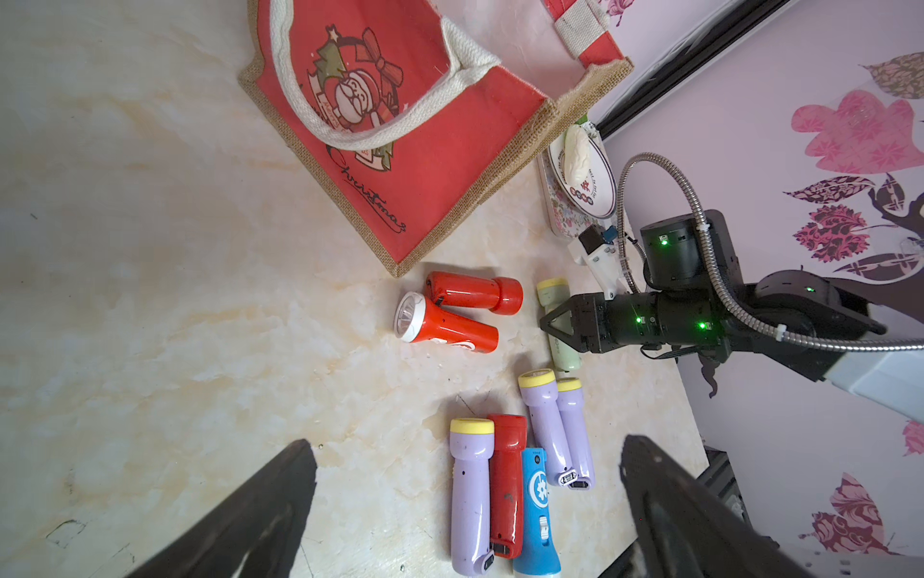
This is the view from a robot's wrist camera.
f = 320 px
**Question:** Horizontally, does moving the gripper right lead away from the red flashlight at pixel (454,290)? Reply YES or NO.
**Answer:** YES

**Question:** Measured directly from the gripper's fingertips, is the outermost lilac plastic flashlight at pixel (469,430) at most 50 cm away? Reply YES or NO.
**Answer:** YES

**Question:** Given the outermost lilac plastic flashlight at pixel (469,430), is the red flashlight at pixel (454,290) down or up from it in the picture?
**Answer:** up

